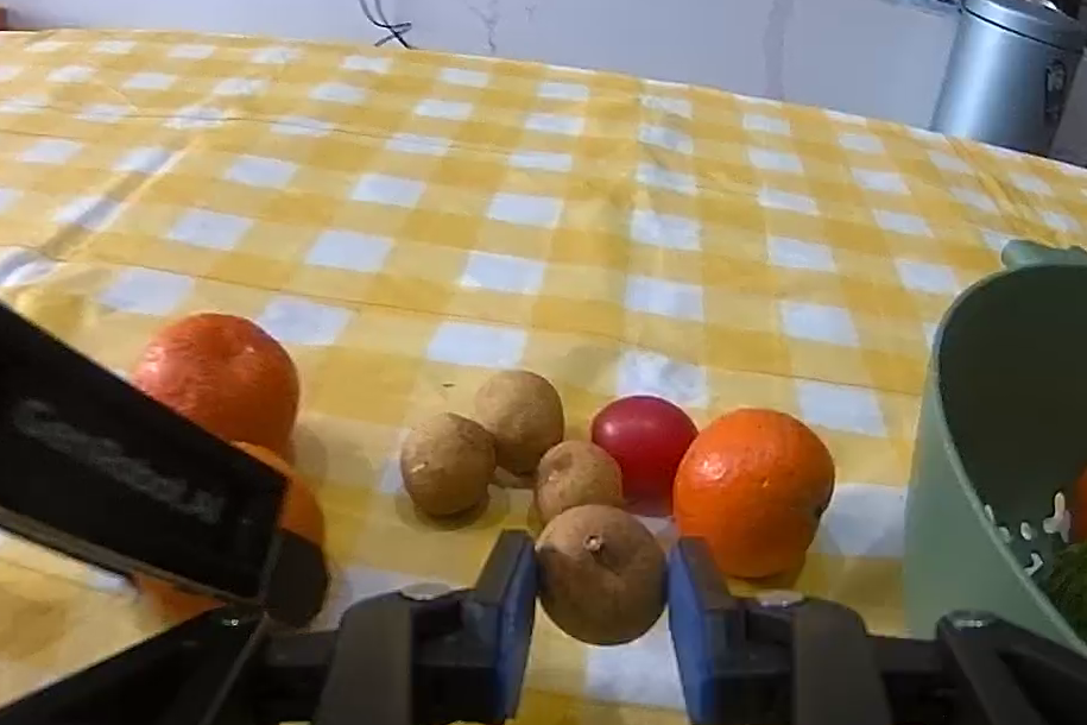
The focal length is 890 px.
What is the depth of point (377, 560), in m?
0.21
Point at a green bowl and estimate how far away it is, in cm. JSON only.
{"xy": [1065, 357], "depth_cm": 23.7}
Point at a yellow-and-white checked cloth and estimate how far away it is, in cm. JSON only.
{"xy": [424, 224], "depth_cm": 36.2}
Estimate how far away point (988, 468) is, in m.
0.24
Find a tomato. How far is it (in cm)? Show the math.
Pixel: (649, 433)
Opposite edges: (622, 483), (655, 397)
Size in pixels = √((655 − 622)² + (483 − 397)²) = 92 px
True size ≈ 2.6 cm
Distance from the camera = focal length × true size / size in pixels = 890 × 2.6 / 92 = 25.2 cm
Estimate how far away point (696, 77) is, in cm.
170.5
